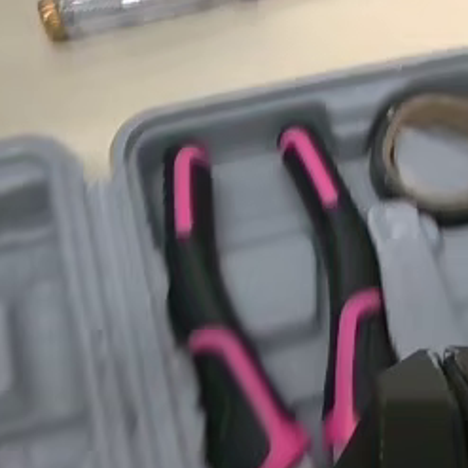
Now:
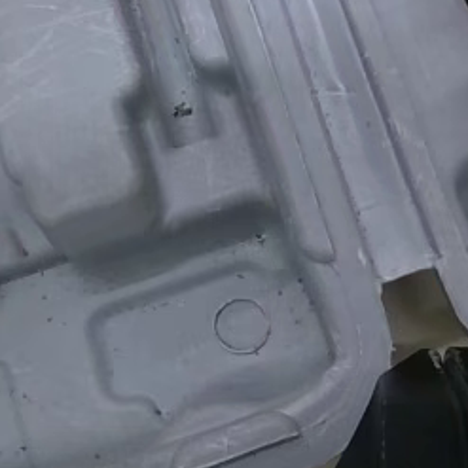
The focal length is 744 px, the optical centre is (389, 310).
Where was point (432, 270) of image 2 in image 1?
out of view
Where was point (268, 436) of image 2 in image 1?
out of view
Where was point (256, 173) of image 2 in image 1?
out of view
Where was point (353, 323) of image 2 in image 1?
out of view
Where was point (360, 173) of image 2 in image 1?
out of view
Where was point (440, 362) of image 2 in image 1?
out of view
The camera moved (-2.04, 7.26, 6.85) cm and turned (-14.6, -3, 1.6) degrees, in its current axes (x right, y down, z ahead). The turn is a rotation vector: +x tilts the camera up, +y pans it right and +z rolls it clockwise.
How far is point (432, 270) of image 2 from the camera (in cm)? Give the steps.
Same point in image 1: out of view, so can't triangulate
Estimated depth ≈ 9.3 cm
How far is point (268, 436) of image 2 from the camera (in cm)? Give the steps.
Same point in image 1: out of view, so can't triangulate
Estimated depth ≈ 8.7 cm
